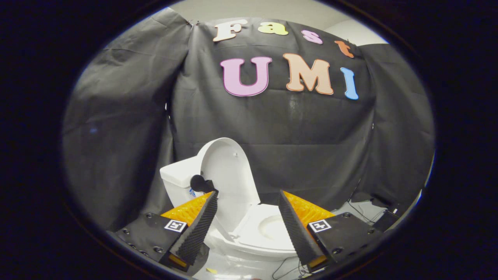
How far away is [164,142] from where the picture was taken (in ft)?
2.015

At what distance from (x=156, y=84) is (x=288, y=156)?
92.1 cm

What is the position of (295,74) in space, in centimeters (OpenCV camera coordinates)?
(25.7, -48.1, 61.9)

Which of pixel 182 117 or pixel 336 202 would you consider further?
pixel 336 202

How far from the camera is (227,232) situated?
32.8 centimetres

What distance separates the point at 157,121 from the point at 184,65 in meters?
0.511

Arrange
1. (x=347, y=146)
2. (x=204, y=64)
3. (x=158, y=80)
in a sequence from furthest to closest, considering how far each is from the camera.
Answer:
(x=347, y=146), (x=204, y=64), (x=158, y=80)

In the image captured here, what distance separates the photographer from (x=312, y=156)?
30.09 inches

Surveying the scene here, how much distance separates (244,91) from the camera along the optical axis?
691 mm

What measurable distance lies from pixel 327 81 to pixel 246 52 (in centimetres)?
56.8

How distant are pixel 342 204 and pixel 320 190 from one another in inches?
16.47

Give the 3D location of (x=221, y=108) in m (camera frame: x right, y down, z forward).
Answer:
(-0.180, -0.248, 0.719)

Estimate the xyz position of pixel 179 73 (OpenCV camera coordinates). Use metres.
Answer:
(-0.508, -0.579, 0.646)

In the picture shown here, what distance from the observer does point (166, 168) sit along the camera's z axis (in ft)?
1.072

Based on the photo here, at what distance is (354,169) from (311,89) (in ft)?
2.603

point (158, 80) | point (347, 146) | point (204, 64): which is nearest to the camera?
point (158, 80)

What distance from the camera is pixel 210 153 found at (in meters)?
0.381

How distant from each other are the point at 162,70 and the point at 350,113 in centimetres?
127.9

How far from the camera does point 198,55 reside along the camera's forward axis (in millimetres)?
629

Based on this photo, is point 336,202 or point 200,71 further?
point 336,202

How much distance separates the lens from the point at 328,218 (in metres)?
0.068

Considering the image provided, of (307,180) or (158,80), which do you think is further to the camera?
(307,180)

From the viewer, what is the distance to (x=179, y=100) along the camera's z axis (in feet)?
2.220
